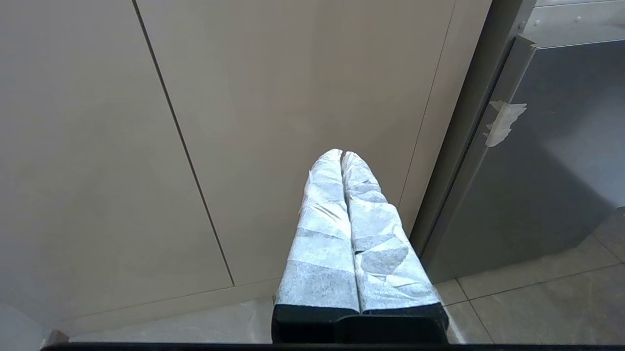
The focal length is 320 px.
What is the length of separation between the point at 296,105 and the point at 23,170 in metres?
0.510

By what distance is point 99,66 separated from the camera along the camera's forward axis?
18.85 inches

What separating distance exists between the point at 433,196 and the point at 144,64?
0.724m

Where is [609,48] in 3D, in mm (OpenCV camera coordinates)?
(492, -219, 526)

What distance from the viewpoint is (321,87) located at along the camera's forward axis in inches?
22.97

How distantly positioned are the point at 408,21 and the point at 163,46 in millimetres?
396

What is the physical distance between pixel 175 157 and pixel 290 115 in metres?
0.241

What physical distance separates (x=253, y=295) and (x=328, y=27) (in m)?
0.860

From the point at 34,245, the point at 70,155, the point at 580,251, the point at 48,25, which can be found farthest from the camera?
the point at 580,251

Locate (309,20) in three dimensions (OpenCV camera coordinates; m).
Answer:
(-0.007, -0.251, 0.498)

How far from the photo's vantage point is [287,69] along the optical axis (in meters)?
0.547

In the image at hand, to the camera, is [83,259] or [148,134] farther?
[83,259]

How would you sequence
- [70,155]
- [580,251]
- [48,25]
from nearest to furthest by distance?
1. [48,25]
2. [70,155]
3. [580,251]

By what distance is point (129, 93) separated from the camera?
516mm

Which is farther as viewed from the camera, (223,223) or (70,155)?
(223,223)

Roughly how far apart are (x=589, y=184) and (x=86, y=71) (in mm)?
1135

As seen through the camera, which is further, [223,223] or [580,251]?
[580,251]

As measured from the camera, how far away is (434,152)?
0.758m

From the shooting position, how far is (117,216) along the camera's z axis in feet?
2.276

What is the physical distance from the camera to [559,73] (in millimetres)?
539

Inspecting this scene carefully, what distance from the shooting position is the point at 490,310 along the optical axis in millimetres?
1012

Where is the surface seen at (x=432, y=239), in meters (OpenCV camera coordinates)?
(0.344, 0.172, 0.914)

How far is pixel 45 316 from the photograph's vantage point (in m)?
0.898
